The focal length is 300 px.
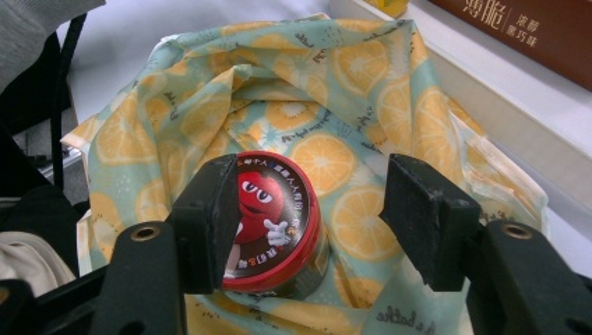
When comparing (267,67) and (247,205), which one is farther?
(267,67)

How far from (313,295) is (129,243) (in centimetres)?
13.2

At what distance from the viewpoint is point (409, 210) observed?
0.287ft

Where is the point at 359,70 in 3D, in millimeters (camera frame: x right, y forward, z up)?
(42, 200, 64)

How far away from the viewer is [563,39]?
8.34 inches

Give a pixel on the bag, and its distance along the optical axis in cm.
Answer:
[293, 126], 25.1 cm

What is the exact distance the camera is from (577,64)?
213mm

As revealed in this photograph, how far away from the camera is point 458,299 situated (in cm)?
10.5

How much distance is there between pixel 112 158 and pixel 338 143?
15.1 centimetres

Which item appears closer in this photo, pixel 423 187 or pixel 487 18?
pixel 423 187

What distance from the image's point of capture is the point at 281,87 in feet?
0.824

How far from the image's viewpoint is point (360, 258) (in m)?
0.188

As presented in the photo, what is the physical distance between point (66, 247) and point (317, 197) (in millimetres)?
258

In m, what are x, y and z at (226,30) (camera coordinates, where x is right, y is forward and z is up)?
(-0.054, 0.240, 0.109)

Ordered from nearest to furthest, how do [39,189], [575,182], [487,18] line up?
[575,182]
[487,18]
[39,189]

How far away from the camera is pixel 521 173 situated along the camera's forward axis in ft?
0.498

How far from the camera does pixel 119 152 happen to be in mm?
163

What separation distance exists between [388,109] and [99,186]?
16.8cm

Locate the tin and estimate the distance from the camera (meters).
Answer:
[275, 225], 0.129 meters
